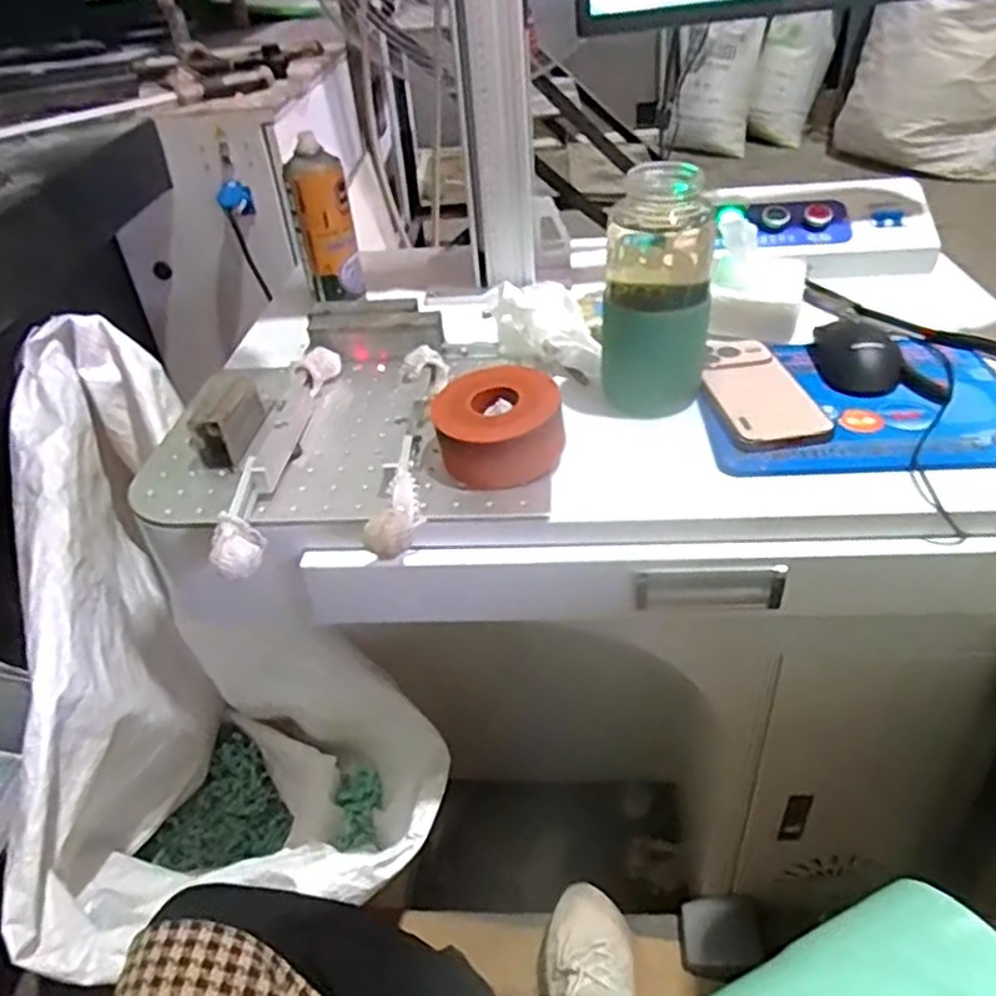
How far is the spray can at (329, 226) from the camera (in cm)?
84.3
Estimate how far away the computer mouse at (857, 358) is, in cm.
68.5
